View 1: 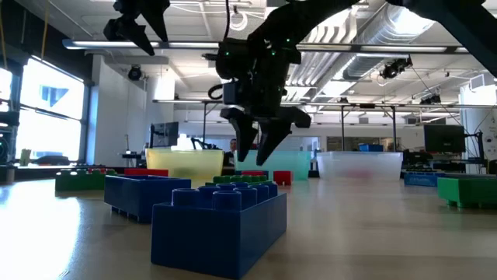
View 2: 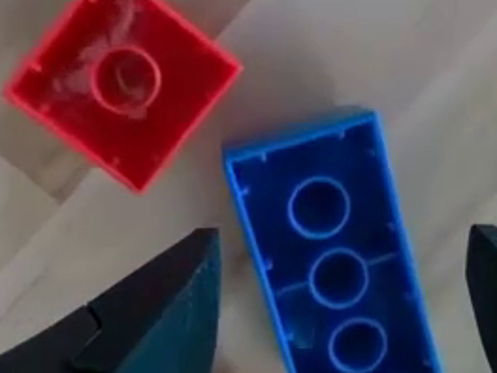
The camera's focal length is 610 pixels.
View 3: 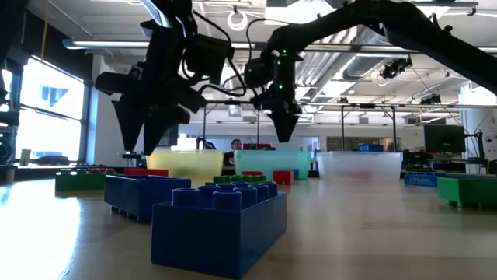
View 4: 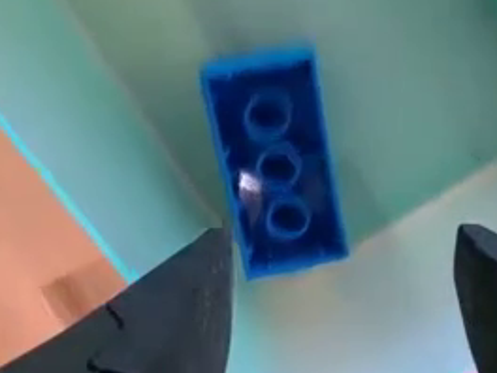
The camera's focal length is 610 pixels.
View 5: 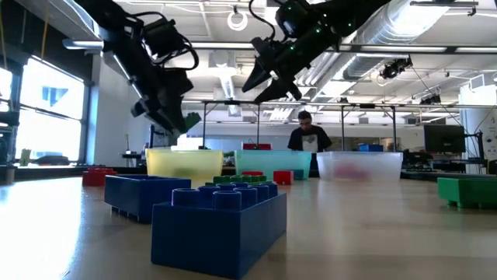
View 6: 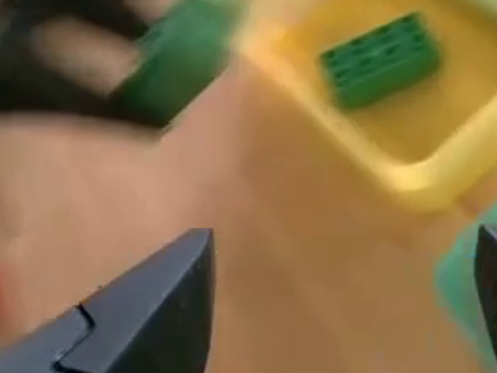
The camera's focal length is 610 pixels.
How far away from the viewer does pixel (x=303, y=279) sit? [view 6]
approximately 0.315 metres
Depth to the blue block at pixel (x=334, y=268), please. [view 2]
approximately 0.134 metres
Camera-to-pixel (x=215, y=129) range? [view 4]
approximately 0.174 metres
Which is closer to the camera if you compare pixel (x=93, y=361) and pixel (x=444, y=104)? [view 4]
pixel (x=93, y=361)
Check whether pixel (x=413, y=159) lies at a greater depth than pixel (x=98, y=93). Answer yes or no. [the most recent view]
yes
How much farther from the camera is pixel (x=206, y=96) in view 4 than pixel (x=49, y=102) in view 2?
0.054 metres
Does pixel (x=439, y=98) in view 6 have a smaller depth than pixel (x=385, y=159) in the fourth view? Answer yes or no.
no
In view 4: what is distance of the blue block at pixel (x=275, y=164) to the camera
approximately 0.182 metres
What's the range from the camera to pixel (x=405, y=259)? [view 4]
approximately 0.216 metres
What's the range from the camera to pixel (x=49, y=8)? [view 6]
approximately 0.225 metres
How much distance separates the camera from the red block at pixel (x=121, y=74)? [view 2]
approximately 0.117 metres
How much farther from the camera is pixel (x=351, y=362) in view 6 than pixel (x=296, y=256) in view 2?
0.155 metres
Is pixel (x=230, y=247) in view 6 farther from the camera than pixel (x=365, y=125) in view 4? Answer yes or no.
yes
